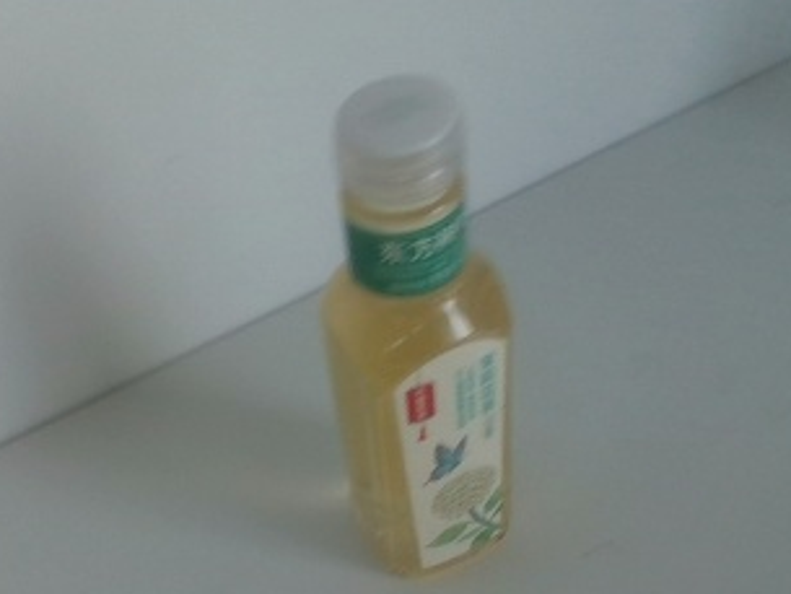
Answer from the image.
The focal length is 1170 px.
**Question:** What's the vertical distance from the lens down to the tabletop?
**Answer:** About 0.413m

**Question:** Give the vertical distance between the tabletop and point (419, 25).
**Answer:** About 0.126m

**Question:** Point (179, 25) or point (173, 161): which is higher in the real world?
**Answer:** Point (179, 25)

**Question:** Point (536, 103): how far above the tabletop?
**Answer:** About 0.053m

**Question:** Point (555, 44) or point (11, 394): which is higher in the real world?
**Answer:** Point (555, 44)

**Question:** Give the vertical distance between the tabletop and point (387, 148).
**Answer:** About 0.210m

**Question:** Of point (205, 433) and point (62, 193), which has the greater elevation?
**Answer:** Point (62, 193)

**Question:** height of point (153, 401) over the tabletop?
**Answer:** About 0.000m

